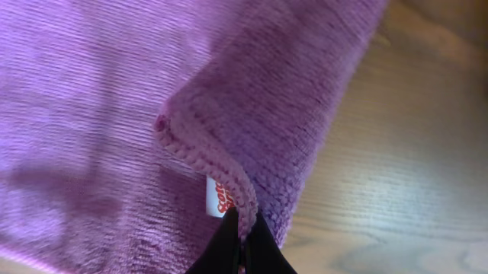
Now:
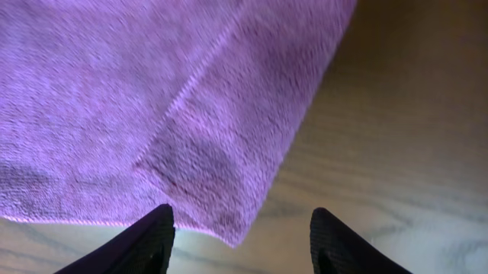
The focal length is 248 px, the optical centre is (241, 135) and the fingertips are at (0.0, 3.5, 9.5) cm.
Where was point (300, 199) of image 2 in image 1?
[310, 233]
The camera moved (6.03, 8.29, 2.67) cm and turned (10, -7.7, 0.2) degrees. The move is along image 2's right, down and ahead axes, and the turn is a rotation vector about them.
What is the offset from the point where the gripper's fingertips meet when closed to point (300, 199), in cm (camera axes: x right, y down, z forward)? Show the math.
Same point in image 1: (310, 233)
Lens distortion: small
With the camera's turn undone = (310, 233) rotated by (-10, 7.7, -0.2) degrees = (357, 294)
Parallax in y = 294 − 199 = 95 px
Pixels from centre = 294 − 135 = 159 px
Depth = (focal length × move down − pixels from centre × move ahead) ÷ parallax = (248 × 8.29 − 159 × 2.67) ÷ 95 = (2055.92 − 424.53) ÷ 95 = 1631.39 ÷ 95 = 17.2 cm
Right of the camera = (x − centre x) × depth ÷ focal length = (300 − 241) × 17.2 ÷ 248 = 4.1 cm
Down from the camera = (y − centre y) × depth ÷ focal length = (199 − 135) × 17.2 ÷ 248 = 4.4 cm
From the fingertips = (right, down, depth) − fingertips = (4.1, 4.4, 17.2) − (0.0, 3.5, 9.5) = (4.1, 0.9, 7.7) cm
Is that point where the fingertips would close? no
